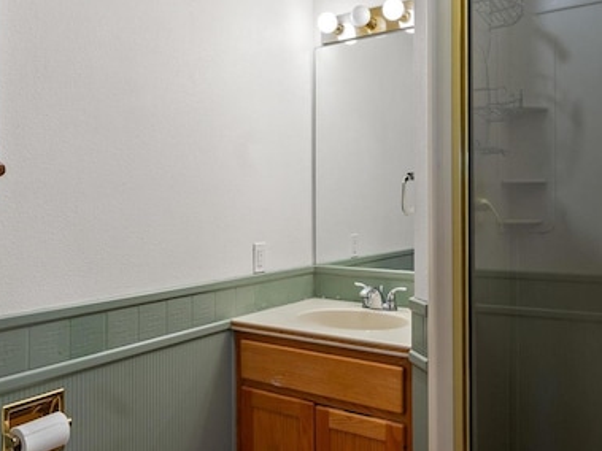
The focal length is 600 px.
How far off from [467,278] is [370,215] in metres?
1.03

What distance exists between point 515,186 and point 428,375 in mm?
551

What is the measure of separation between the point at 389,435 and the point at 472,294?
56cm

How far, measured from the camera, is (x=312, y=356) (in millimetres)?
1893

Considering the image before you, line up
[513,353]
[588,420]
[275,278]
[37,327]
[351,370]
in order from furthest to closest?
[275,278], [351,370], [37,327], [513,353], [588,420]

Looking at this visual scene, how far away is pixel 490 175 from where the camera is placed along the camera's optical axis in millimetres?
1368

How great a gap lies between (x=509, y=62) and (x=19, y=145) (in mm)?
1166

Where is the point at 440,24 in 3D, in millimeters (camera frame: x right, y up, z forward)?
(348, 496, 1511)

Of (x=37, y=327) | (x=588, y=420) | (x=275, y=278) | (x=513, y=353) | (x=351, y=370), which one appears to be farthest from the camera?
(x=275, y=278)

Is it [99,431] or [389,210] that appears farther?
[389,210]

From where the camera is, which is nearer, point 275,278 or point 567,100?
point 567,100

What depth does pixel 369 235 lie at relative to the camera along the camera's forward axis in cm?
246

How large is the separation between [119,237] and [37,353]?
406 millimetres

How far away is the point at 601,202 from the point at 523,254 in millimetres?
249

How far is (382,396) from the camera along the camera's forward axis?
175cm

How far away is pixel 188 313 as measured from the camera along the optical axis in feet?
6.41

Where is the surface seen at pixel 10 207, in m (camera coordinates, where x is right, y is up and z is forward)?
(-0.71, 0.04, 1.48)

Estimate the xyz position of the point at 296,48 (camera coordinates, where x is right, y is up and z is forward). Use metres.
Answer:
(-0.02, 0.72, 2.50)

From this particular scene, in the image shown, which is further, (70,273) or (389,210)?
(389,210)

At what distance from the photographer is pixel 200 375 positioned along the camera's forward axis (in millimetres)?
1981

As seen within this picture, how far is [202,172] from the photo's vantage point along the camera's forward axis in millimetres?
2051

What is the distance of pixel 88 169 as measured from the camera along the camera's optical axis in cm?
167

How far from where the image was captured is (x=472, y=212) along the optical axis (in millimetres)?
1430
